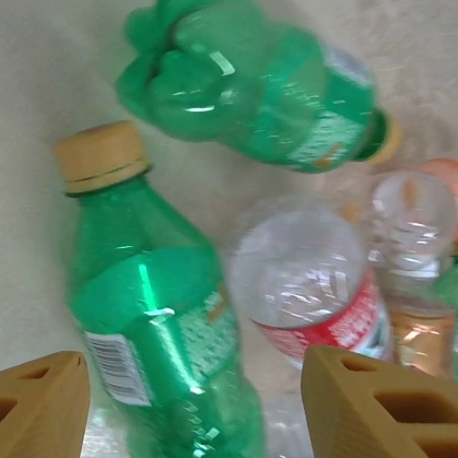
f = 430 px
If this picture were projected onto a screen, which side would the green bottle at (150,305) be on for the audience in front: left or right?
left

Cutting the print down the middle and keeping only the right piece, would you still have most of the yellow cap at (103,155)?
no

